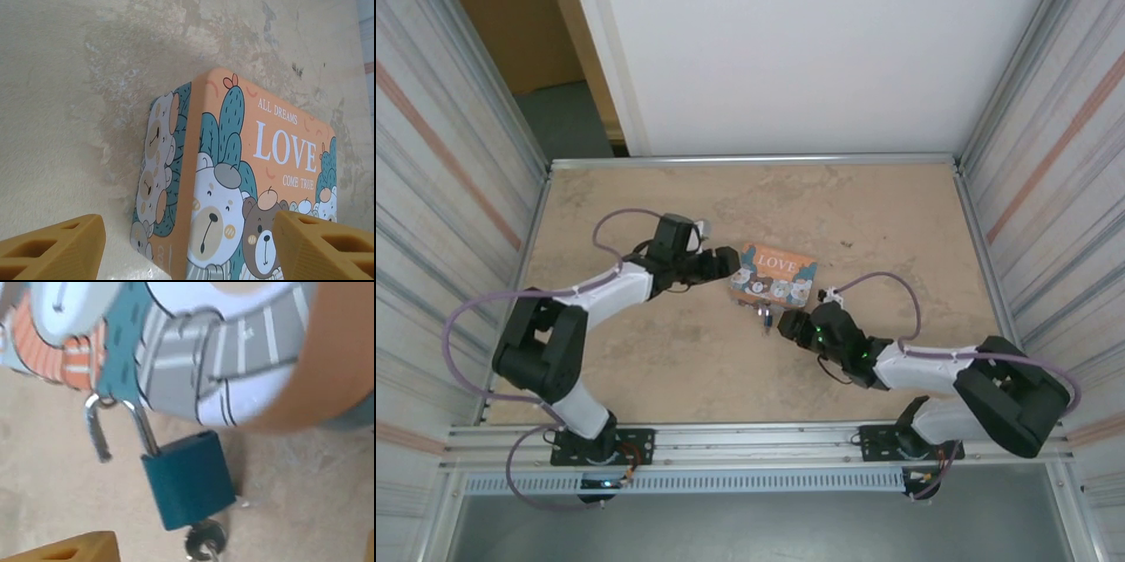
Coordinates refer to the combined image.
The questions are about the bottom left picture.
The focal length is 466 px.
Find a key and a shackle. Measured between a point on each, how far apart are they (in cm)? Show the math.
Key: at (201, 547), depth: about 15.5 cm
Shackle: at (114, 422), depth: about 20.5 cm
Offset across the image: about 5.7 cm
Depth offset = 20.5 - 15.5 = 5.0 cm
Straight-line distance = sqrt(offset across the image^2 + depth offset^2) = sqrt(5.7^2 + 5.0^2) = 7.6 cm
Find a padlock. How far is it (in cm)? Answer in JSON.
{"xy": [187, 477], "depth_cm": 14.1}
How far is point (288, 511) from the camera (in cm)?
13.8
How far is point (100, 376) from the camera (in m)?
0.086
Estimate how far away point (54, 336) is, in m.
0.100
